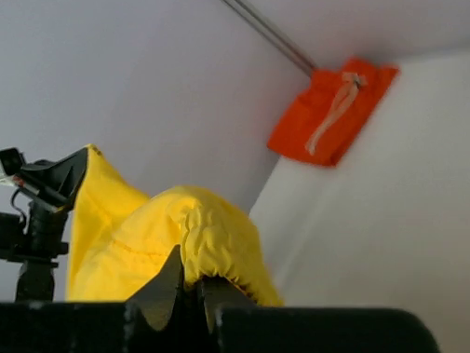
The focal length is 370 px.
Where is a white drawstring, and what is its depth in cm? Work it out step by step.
Location: (348, 92)
Endpoints: (305, 147), (357, 74)
Apparent size = √((357 − 305)² + (147 − 74)²) = 90 px
Real size ≈ 20.0 cm
Depth = focal length × real size ÷ apparent size = 370 × 20.0 ÷ 90 = 82.2 cm
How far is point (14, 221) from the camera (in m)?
0.575
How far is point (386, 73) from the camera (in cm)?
79.6
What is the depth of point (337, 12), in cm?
79.5
